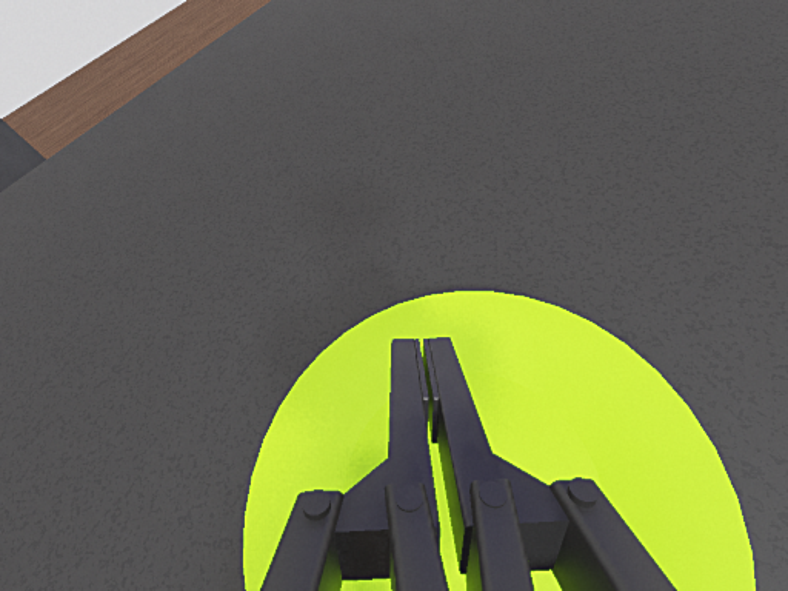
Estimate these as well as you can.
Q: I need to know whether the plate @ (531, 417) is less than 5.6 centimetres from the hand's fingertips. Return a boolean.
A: false
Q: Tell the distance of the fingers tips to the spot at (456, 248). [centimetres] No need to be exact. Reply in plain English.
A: Measured from the fingertips, the spot at (456, 248) is 20 centimetres away.
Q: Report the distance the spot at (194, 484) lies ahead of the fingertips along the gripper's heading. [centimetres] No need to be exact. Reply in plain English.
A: For the fingertips to be even with the spot at (194, 484), the arm must advance 7 centimetres.
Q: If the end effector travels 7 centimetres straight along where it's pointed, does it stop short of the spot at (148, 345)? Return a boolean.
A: true
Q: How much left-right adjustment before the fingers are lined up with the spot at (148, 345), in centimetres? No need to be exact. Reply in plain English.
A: The side offset from the fingertips to the spot at (148, 345) works out to 19 centimetres to the left.
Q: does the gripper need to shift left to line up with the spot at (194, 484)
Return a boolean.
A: true
